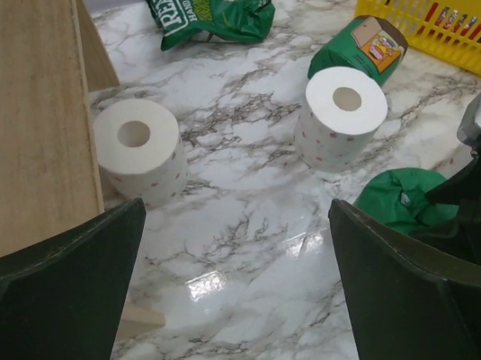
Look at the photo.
**The white roll at (344,108) lands on which side, right or left, if the image is flipped side-to-side?**
left

**If you push the green-wrapped paper towel roll at (370,46) sideways from its left side, as seen from the camera, does it move away from the gripper or toward the gripper?**
away from the gripper

**Moving the white roll at (344,108) which way, right or left, would make it more off-centre in the picture?**
right

**Which side of the green-wrapped paper towel roll at (370,46) do I put my fingers on to slide it farther from the gripper, right or left, in the camera view?**
left

**Rejecting the object shown lower in the frame, which of the white roll at (344,108) or the green-wrapped paper towel roll at (370,46) would be chosen?**
the green-wrapped paper towel roll

**If a printer prints this photo starting from its top edge, which of the white roll at (344,108) or the green-wrapped paper towel roll at (370,46) gets printed first?**
the green-wrapped paper towel roll

